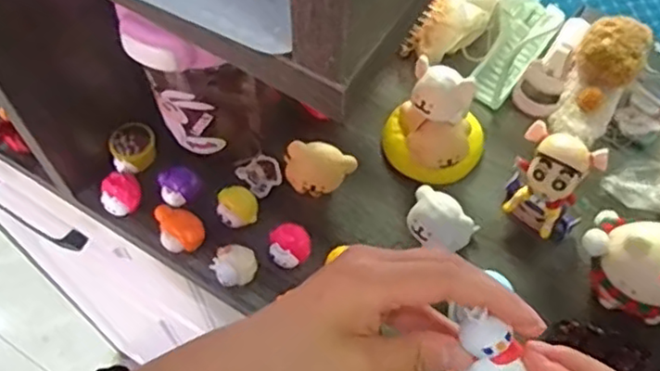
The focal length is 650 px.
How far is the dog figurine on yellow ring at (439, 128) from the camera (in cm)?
47.1
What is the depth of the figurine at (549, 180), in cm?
44.5
